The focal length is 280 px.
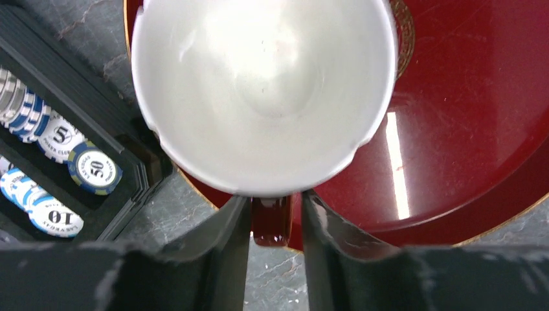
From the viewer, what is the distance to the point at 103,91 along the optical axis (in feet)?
0.656

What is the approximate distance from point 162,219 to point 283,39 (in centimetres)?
19.5

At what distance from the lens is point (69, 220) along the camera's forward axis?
206mm

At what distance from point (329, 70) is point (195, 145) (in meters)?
0.063

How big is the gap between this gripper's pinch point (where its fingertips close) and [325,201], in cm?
8.0

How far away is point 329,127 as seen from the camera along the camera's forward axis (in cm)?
11.3

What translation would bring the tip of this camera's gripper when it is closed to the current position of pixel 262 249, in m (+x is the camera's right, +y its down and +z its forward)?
(-0.012, 0.061, 0.092)

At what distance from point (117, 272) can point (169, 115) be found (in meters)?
0.088

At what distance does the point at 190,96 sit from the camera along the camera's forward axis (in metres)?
0.116

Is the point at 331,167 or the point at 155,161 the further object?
the point at 155,161

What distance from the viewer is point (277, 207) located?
129 millimetres

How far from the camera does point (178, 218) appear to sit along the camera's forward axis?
0.243 meters

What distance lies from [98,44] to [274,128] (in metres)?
0.176

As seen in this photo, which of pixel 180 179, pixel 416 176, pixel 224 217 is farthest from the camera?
pixel 180 179

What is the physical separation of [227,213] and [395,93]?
0.146 metres

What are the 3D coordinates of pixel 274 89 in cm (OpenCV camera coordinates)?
(-0.2, -3.0, 12.5)

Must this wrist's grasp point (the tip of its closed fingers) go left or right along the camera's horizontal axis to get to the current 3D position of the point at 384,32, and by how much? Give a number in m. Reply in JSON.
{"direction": "right", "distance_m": 0.040}

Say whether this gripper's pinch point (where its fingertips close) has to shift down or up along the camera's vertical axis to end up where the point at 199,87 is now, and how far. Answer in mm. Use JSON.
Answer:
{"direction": "up", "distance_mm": 48}

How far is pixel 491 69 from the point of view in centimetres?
17.9

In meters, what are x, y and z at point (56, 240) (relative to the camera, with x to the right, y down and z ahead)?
(-0.169, 0.064, 0.210)

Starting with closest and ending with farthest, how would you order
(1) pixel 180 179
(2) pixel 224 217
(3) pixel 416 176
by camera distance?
(2) pixel 224 217 → (3) pixel 416 176 → (1) pixel 180 179

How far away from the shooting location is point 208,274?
54mm

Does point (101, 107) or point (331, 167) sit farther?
point (101, 107)

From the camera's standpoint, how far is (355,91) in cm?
10.9

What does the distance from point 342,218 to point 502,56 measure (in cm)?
16.6

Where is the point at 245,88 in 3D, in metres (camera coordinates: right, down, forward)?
(-0.015, -0.030, 0.125)
